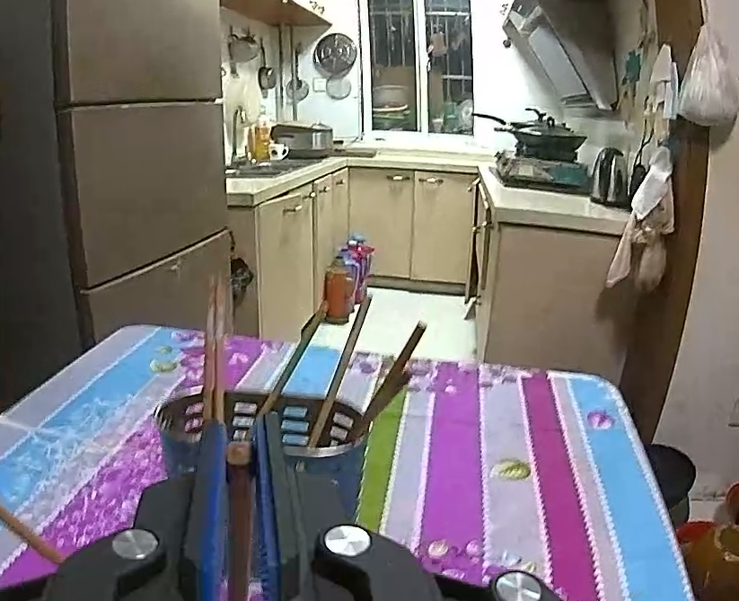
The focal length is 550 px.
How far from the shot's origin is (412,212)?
3231 mm

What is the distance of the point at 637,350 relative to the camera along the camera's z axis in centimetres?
168.7

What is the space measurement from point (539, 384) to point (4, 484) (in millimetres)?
677

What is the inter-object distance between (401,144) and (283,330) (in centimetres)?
184.7

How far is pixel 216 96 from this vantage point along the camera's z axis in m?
1.302

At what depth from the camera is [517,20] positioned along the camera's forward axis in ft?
8.440

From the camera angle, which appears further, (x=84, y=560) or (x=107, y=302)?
(x=107, y=302)

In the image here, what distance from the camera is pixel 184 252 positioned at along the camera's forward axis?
1245 mm

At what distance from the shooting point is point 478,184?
2890mm

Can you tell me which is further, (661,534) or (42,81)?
(42,81)

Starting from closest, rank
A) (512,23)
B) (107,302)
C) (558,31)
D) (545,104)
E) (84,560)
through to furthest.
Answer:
(84,560) < (107,302) < (558,31) < (512,23) < (545,104)

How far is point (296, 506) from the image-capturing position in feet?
0.304

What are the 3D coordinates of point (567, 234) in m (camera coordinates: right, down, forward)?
(0.641, -0.203, 1.673)

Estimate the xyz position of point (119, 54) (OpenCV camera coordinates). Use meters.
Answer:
(-0.466, -0.491, 0.923)

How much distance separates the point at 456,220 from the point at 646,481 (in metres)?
2.740

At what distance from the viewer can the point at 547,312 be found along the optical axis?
177.9cm

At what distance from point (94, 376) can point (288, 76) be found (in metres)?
3.194

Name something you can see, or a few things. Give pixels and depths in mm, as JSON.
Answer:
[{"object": "fridge", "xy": [104, 70], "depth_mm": 889}]
